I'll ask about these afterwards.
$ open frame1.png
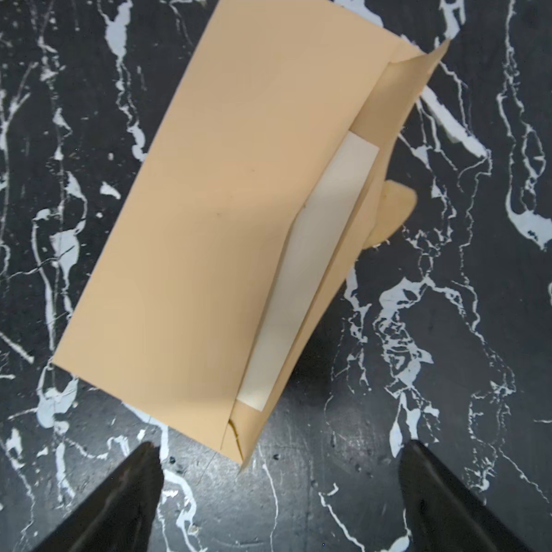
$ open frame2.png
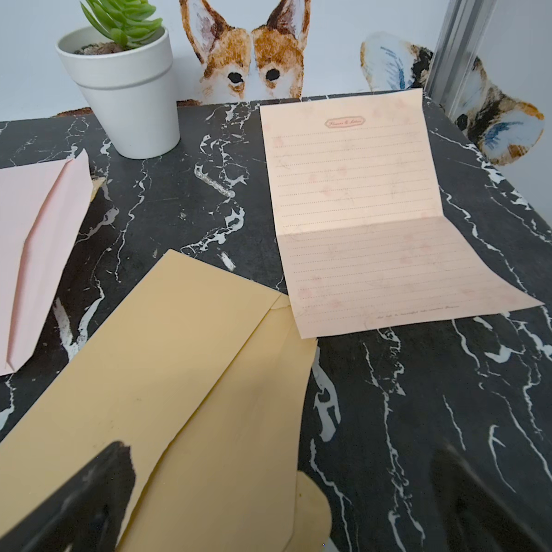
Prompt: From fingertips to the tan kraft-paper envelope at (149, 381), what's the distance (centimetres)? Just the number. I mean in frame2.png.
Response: 11.0

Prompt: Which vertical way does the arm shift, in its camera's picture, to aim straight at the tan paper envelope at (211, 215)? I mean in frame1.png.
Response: up

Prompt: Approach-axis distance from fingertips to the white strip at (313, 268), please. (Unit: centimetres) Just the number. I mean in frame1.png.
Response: 8.2

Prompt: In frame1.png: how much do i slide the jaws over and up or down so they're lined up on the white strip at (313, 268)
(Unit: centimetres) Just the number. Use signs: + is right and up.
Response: (+1.5, +2.2)

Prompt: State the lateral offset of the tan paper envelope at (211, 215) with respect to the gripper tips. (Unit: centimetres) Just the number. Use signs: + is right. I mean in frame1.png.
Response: -3.8

